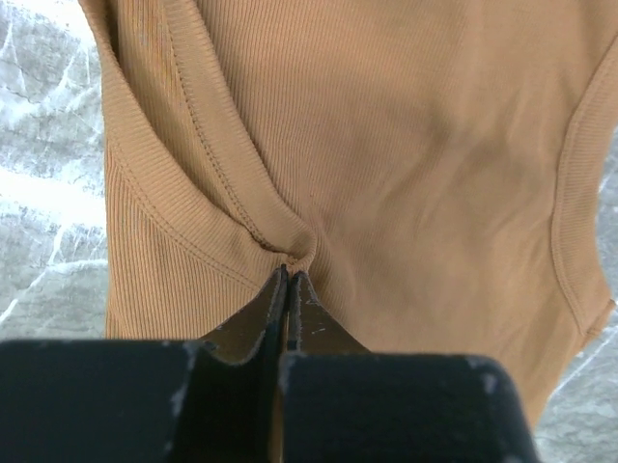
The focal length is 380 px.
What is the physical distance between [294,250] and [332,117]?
0.201 ft

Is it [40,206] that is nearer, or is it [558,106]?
[40,206]

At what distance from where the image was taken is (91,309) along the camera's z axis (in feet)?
0.56

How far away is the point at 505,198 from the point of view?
19.4 cm

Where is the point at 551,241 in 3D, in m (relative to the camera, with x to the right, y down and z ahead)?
(0.137, 0.004, 0.210)

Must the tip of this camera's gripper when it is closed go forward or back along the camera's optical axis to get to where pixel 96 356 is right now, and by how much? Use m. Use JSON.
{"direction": "back", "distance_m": 0.116}

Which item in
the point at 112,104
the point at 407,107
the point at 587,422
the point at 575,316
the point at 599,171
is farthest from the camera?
the point at 587,422

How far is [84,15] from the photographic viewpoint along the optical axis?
13.4 cm

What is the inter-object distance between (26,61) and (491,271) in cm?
23.2

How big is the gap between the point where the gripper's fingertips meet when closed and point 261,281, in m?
0.03

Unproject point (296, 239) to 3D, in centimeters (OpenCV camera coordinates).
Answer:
(-0.5, 0.3, 17.0)

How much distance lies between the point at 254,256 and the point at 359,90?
86 mm

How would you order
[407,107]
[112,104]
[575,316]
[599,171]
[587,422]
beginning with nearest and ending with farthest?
1. [112,104]
2. [407,107]
3. [599,171]
4. [575,316]
5. [587,422]

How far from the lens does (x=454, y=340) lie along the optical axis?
21.9 centimetres

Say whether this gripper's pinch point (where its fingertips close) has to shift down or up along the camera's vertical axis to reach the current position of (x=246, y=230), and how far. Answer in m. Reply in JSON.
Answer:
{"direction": "up", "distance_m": 0.019}

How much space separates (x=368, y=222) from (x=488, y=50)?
93 millimetres

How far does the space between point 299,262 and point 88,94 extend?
4.25 inches

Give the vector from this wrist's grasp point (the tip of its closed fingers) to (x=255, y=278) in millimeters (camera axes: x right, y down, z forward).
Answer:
(-18, 2, 23)

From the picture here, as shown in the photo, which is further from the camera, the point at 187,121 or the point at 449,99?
the point at 449,99

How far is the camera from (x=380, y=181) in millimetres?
178

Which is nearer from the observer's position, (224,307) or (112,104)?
(112,104)

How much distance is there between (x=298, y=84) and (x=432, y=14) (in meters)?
0.06

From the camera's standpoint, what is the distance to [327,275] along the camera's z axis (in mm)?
182

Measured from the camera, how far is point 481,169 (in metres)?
0.19

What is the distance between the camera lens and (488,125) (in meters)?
0.18

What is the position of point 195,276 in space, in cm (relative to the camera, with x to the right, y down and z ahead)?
(-5.0, 1.9, 16.7)

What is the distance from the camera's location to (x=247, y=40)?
147 millimetres
